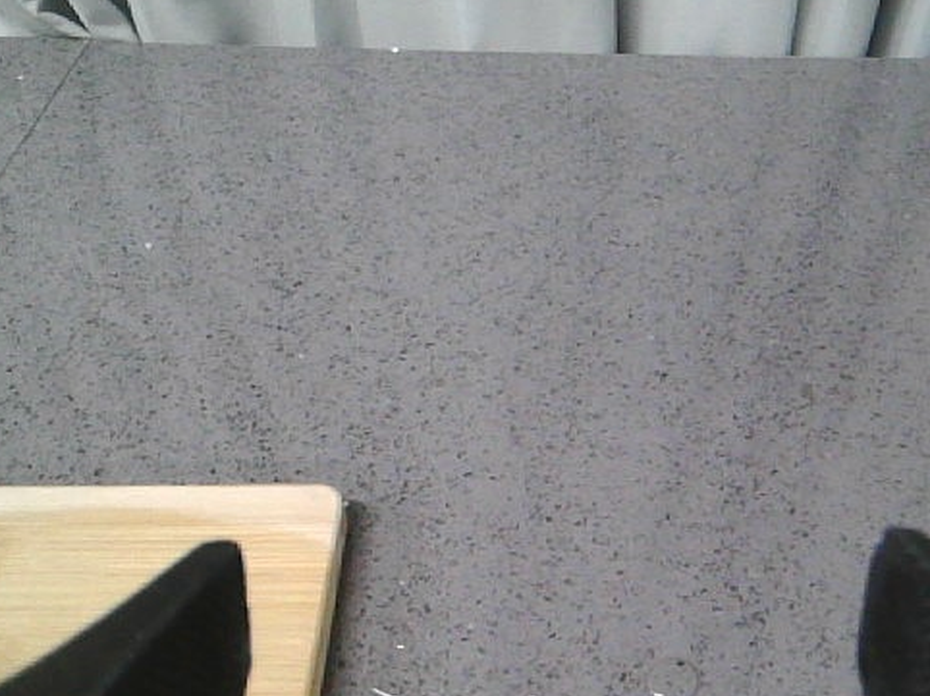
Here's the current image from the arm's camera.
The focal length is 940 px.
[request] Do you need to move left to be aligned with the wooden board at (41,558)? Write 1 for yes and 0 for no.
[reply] 1
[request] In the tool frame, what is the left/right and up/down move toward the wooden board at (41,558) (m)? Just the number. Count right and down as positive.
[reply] [-0.176, 0.110]
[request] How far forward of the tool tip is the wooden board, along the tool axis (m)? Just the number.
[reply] 0.181
